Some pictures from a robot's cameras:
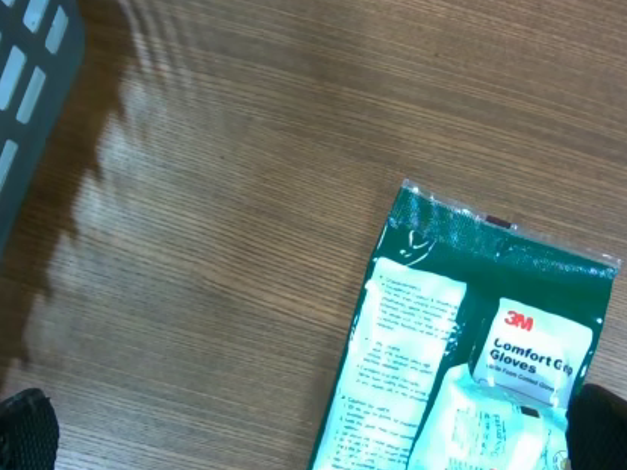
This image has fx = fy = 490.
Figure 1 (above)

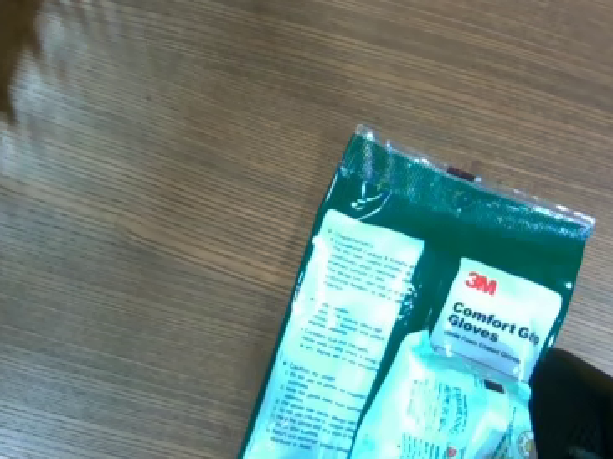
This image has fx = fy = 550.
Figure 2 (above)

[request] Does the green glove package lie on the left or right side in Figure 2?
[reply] right
